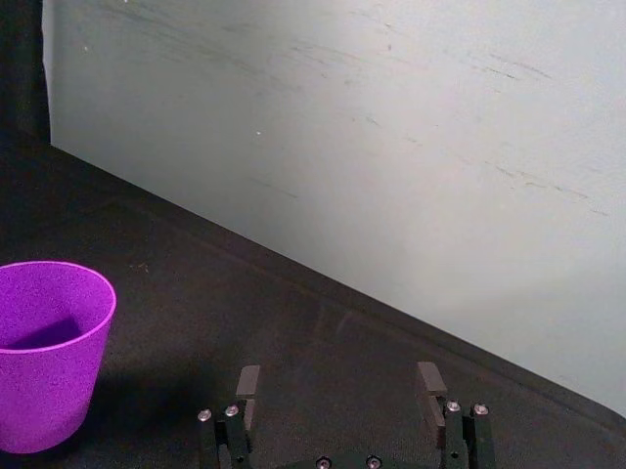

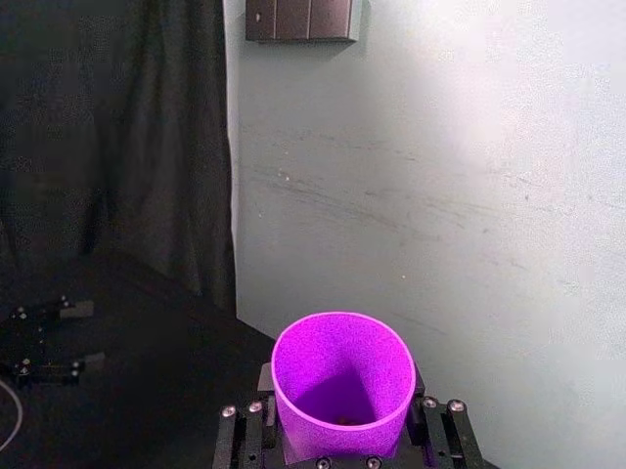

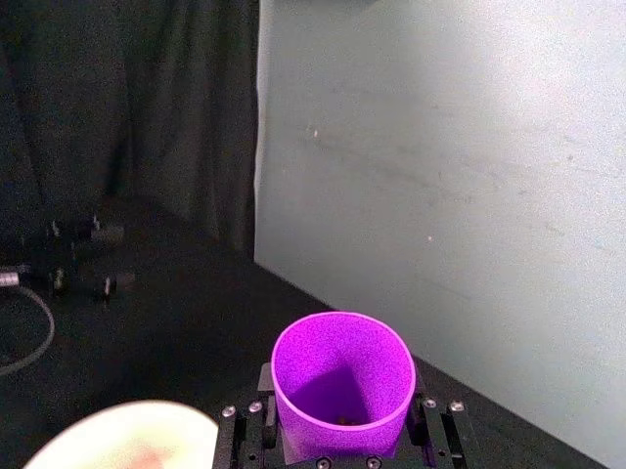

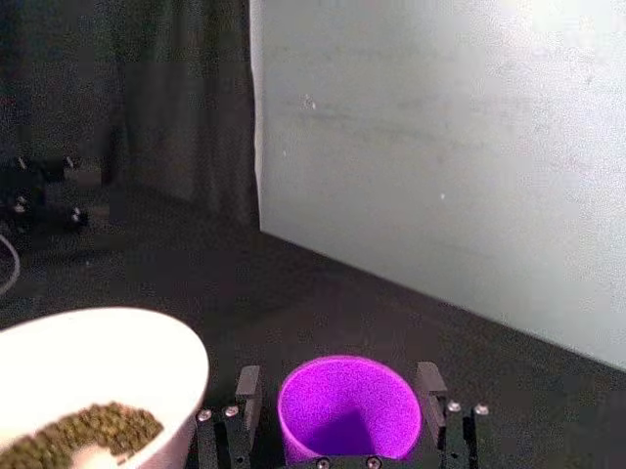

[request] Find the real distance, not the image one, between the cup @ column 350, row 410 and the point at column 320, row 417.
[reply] 1.7 centimeters
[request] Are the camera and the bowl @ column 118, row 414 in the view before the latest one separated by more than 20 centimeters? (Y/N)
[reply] Y
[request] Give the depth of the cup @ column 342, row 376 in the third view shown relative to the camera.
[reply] 16.3 centimeters
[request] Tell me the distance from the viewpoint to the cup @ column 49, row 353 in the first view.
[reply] 15.5 centimeters
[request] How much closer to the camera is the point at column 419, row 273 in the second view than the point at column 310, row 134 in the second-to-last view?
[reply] 13.4 centimeters
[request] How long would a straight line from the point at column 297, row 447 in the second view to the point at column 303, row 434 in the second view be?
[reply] 1.0 centimeters
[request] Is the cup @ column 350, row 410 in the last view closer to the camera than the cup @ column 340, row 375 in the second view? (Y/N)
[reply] N
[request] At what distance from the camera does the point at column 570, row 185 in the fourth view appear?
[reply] 57.5 centimeters
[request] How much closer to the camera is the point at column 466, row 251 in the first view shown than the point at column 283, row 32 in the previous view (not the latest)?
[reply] 20.3 centimeters
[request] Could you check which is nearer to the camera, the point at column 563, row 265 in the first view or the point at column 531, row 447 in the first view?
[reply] the point at column 531, row 447 in the first view
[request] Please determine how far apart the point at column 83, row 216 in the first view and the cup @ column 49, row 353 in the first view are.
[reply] 27.2 centimeters
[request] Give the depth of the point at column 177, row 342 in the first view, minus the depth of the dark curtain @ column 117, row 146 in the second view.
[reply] -55.0 centimeters
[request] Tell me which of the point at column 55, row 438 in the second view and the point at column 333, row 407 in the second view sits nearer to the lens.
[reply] the point at column 333, row 407 in the second view
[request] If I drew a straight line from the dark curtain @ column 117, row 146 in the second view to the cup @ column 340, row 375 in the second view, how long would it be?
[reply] 84.8 centimeters
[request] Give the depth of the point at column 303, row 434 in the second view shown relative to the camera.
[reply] 12.1 centimeters
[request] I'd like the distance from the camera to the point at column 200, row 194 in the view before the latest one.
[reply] 97.8 centimeters
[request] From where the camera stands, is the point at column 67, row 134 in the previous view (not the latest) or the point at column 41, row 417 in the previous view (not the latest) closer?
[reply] the point at column 41, row 417 in the previous view (not the latest)
